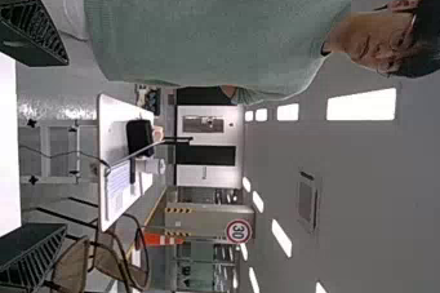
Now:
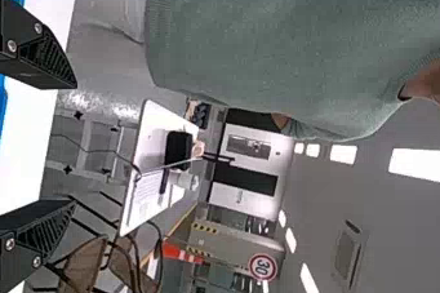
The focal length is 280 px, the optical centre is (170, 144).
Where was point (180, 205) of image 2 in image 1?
[151, 191]
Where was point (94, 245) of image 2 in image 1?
[77, 251]
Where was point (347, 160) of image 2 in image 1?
[292, 118]
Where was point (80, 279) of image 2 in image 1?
[70, 285]
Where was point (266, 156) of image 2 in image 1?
[221, 130]
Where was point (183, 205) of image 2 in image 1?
[155, 191]
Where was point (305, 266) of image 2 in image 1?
[274, 221]
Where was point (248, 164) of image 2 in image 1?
[206, 140]
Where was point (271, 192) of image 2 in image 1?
[232, 162]
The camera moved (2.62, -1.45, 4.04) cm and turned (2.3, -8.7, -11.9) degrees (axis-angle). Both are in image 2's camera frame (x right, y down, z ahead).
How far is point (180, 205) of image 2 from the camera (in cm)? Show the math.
Same point in image 1: (151, 191)
Lens distortion: small
Without the rotation = (151, 191) rotated by (-2.3, 8.7, 11.9) degrees = (183, 202)
Disparity in x = 183 - 180 = 3 px, too small to triangulate
Estimated depth ≈ 622.5 cm
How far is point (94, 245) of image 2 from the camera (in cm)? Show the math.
Same point in image 1: (77, 251)
Lens distortion: small
Without the rotation = (77, 251) rotated by (-2.3, 8.7, 11.9) degrees = (101, 242)
Disparity in x = 101 - 94 = 7 px, too small to triangulate
Estimated depth ≈ 156.1 cm
